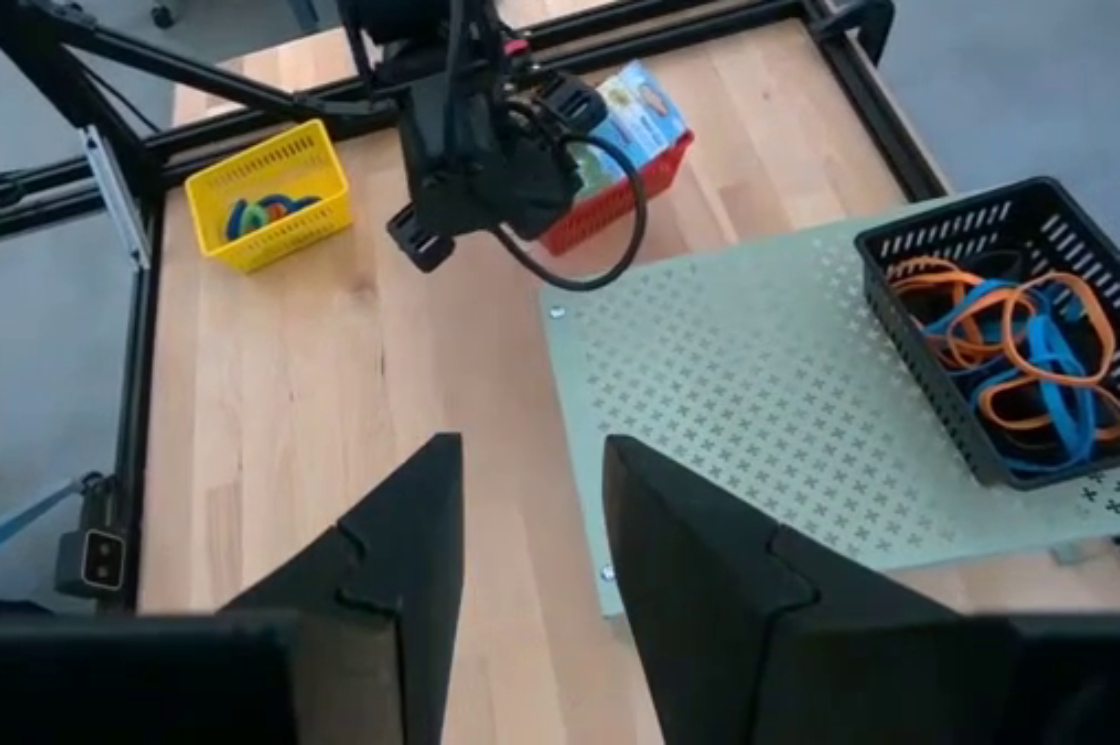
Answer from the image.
the yellow basket at column 289, row 168 width (real): 0.157 m.
lens-to-black basket at column 1024, row 217 distance: 0.405 m.
